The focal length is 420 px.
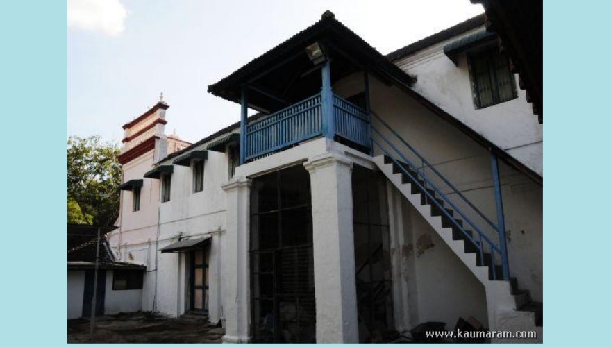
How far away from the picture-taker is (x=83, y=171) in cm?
2156

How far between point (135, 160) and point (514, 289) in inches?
643

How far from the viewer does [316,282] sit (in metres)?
7.30

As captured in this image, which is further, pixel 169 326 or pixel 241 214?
pixel 169 326

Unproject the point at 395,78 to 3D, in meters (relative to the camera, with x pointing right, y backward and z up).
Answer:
(1.83, -8.61, 1.93)

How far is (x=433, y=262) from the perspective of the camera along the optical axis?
8.33 meters

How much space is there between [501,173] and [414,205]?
5.66ft

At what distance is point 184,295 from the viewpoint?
14.3 m

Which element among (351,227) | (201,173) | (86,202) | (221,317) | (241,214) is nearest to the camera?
(351,227)

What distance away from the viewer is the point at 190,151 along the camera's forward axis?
52.0ft

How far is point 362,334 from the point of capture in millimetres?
7711

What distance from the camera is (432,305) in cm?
823

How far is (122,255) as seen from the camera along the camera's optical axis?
59.6 ft

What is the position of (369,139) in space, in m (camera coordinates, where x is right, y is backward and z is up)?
(1.36, -9.02, 0.73)

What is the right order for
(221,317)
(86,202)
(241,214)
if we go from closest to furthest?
1. (241,214)
2. (221,317)
3. (86,202)

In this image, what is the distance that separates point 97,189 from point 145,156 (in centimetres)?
573

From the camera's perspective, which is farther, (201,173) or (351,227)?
(201,173)

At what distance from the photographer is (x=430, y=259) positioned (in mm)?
8375

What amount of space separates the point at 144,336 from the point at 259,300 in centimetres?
390

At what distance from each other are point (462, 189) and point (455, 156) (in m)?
0.67

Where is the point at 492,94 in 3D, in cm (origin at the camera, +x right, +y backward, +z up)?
(360, -812, 153)

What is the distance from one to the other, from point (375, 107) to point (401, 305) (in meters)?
4.33

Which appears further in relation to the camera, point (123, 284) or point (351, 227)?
point (123, 284)
